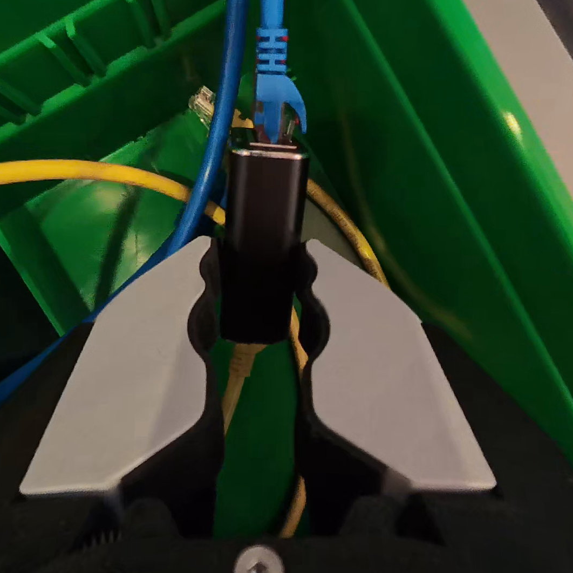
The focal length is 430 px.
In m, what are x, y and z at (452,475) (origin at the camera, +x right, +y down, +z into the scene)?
(0.024, 0.028, 0.067)

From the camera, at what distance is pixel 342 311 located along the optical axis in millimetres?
99

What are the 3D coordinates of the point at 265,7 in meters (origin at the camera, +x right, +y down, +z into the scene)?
(-0.005, -0.066, 0.099)

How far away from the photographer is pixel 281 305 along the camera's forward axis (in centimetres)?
12.7

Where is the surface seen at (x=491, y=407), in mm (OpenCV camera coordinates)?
(35, 21, 78)

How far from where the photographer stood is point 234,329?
0.127 meters

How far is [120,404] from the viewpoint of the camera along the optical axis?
0.075m

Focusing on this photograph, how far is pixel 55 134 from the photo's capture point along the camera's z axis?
13.7cm

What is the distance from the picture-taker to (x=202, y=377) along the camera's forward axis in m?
0.081

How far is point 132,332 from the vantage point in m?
0.091

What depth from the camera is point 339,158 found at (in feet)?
0.550

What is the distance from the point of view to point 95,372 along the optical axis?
81 millimetres
